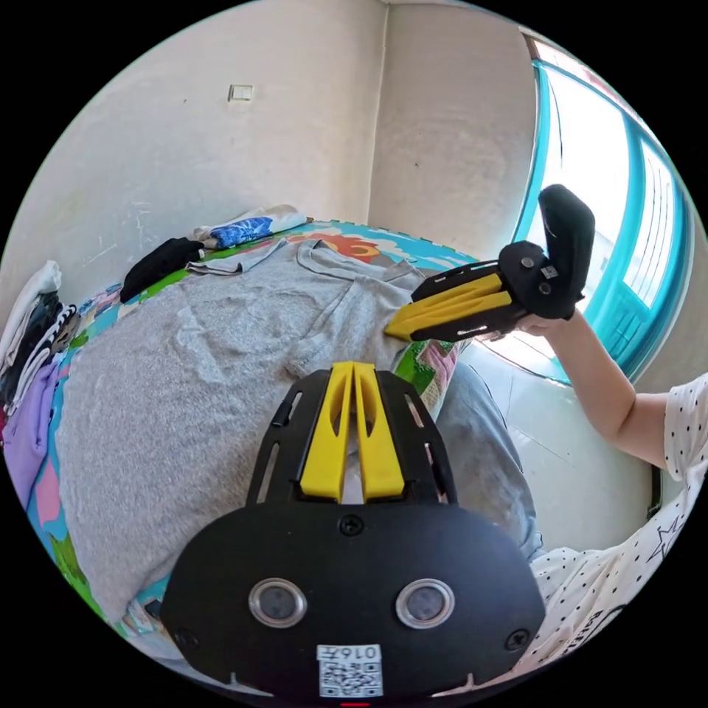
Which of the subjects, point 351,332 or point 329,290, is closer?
point 351,332

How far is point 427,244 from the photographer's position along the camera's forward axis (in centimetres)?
57.7

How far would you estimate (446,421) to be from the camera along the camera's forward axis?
0.302 meters

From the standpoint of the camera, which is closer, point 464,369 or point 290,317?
point 290,317

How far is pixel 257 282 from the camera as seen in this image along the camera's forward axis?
1.133ft

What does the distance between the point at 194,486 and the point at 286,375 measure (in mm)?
134

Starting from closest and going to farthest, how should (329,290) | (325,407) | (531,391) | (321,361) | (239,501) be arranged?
1. (325,407)
2. (239,501)
3. (321,361)
4. (329,290)
5. (531,391)

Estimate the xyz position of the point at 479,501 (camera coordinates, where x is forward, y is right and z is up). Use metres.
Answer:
(0.234, 0.177, -0.207)

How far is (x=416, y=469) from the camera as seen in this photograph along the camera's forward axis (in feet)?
0.213

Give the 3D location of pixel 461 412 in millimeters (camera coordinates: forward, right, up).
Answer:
(311, 169, -86)

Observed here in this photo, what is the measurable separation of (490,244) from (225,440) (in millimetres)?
1672

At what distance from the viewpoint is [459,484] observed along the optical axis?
9.87 inches

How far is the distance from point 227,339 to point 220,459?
0.156 m

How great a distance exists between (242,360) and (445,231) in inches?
63.37

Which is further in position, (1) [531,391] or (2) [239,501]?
(1) [531,391]

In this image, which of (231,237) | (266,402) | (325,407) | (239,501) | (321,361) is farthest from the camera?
(231,237)

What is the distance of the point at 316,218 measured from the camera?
3.833 feet

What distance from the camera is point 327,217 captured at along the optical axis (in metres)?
1.234

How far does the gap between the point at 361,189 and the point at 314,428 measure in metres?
1.851

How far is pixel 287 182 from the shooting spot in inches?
33.95

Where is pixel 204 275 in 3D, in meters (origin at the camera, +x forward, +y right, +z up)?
(0.375, -0.353, 0.194)

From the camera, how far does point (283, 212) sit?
699 millimetres

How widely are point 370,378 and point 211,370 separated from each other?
0.192 metres
